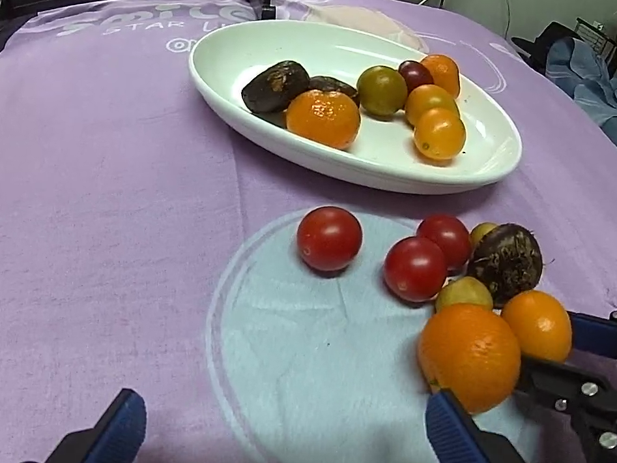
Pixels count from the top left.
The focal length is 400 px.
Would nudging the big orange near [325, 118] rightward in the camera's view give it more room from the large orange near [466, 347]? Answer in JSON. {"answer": "no"}
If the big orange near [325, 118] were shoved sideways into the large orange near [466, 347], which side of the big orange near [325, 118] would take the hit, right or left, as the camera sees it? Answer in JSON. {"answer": "right"}
